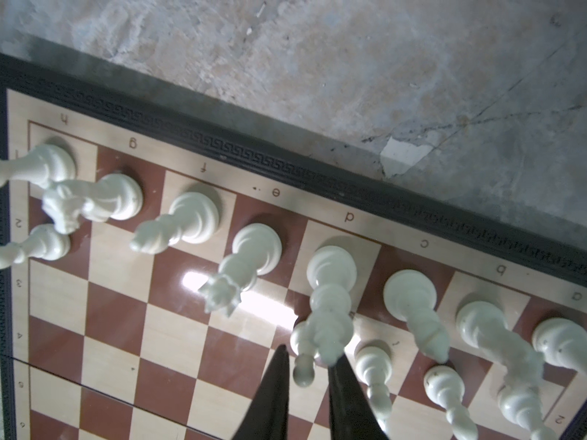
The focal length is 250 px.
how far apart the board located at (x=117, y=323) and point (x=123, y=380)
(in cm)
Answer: 3.3cm
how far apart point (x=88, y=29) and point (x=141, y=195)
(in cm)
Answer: 7.4cm
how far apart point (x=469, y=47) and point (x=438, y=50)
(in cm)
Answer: 1.1cm
